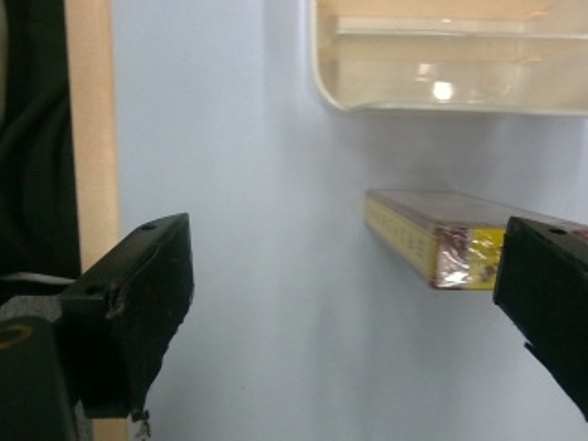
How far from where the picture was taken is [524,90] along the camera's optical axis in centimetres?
23.8

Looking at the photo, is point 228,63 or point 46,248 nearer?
point 228,63

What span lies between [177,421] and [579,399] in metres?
0.27

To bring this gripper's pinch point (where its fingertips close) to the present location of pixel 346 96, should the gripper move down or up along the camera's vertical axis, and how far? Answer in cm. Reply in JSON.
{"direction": "up", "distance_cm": 8.2}

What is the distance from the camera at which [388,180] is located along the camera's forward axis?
0.25 meters

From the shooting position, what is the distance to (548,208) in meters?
0.26

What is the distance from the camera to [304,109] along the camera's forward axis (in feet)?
0.81

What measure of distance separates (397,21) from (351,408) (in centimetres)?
25.6

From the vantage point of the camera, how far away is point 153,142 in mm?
247

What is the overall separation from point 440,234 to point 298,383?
0.18m

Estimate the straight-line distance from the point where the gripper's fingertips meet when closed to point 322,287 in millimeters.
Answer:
157

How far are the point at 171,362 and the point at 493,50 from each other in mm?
272

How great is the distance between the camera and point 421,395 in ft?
0.91

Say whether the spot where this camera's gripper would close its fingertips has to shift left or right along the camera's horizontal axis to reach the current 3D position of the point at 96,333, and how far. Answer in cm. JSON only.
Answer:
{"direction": "left", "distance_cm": 4.4}

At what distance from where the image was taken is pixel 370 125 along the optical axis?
0.25 metres

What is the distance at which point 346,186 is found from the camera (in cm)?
25.4

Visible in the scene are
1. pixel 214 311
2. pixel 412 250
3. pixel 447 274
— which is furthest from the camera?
pixel 214 311

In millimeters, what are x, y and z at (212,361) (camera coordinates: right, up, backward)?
(-55, -95, -270)

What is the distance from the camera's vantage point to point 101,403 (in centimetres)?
6.9

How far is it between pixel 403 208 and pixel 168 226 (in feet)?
0.40

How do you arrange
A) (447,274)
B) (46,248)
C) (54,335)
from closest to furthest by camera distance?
(54,335), (447,274), (46,248)

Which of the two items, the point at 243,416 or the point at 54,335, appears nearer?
the point at 54,335

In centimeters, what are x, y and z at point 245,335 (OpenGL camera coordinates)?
(-3.2, -7.7, -26.8)

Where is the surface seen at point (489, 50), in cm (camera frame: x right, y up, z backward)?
(10.5, 9.1, -21.0)

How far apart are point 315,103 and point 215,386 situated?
199 mm

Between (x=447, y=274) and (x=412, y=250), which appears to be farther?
(x=412, y=250)

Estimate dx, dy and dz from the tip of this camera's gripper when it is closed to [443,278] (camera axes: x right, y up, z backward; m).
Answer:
(0.041, -0.014, -0.026)
